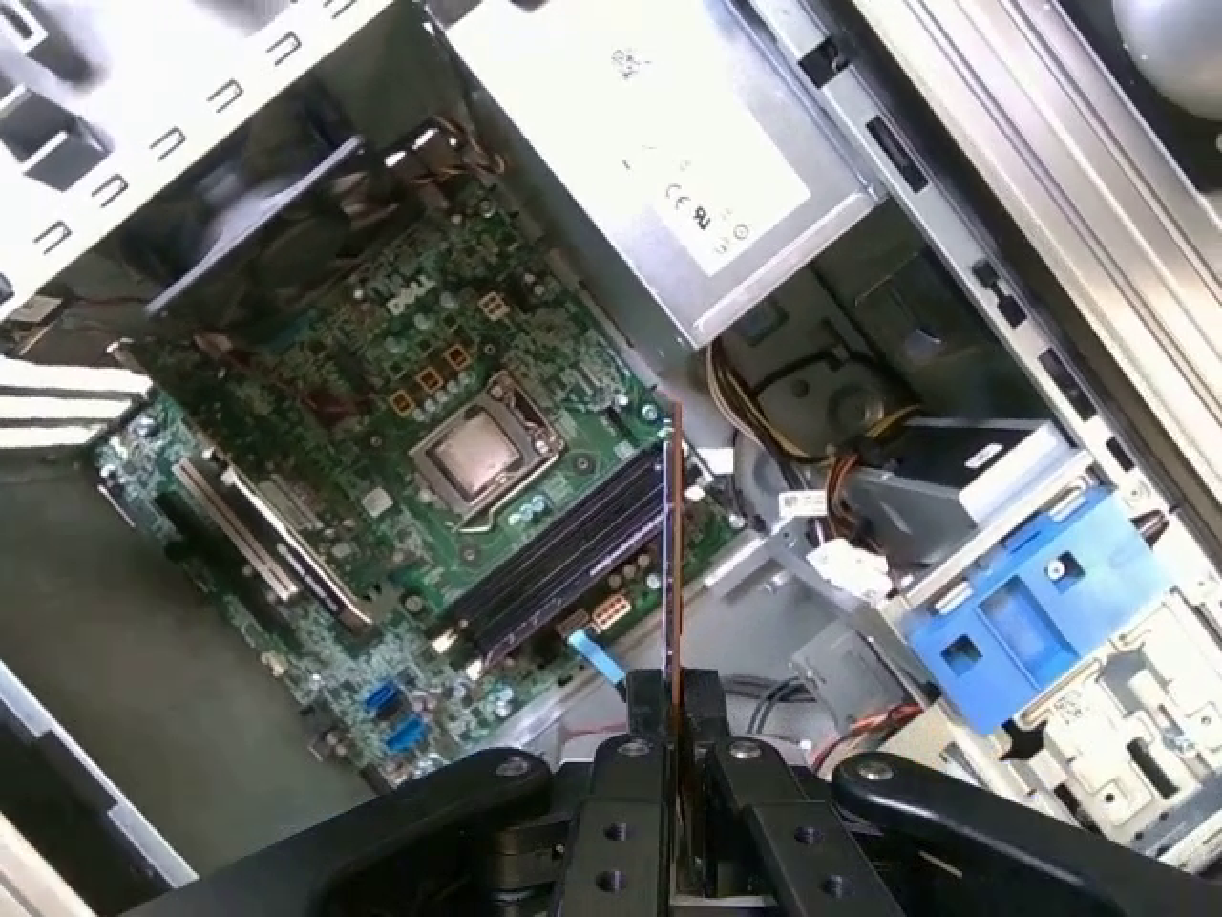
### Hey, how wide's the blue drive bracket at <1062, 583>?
4.4 cm

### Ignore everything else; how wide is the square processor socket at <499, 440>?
6.6 cm

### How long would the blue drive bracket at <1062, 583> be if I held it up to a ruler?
8.1 cm

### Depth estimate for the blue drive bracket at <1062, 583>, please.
24.8 cm

